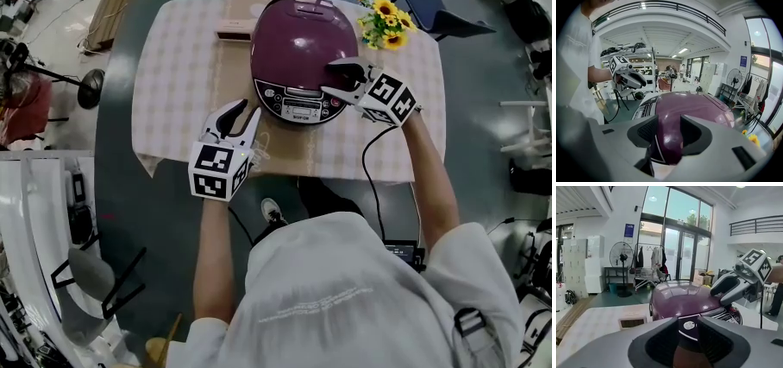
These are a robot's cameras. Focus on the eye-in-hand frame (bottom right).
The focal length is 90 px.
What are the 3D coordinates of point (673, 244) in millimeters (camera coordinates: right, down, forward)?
(143, -1404, 3633)

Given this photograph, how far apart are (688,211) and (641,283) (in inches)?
149.11

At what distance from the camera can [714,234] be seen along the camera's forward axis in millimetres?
3942

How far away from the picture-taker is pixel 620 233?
2635 mm

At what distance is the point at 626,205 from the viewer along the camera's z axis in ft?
8.078

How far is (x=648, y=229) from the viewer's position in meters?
3.150

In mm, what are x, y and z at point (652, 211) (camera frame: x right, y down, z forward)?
(-784, -2562, 3013)

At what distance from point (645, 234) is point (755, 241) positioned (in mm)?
5091

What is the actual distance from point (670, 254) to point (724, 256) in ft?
10.853

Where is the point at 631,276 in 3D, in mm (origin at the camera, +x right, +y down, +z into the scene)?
(-1349, -28, 3075)

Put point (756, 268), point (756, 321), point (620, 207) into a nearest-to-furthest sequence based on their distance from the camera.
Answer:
point (756, 268), point (756, 321), point (620, 207)

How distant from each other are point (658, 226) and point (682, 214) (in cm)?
129.5

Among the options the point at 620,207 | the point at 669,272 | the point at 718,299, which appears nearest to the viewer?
the point at 718,299

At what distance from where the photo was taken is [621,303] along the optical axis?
1998mm

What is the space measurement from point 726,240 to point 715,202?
92.18 inches

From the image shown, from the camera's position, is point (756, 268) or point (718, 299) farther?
point (718, 299)

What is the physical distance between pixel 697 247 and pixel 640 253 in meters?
2.709

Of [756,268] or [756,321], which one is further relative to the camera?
[756,321]

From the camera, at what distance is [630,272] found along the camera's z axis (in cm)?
290.7

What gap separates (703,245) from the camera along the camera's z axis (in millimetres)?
4166

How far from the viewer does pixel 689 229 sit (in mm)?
3646

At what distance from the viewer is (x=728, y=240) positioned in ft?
14.187

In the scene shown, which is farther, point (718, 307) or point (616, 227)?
point (616, 227)
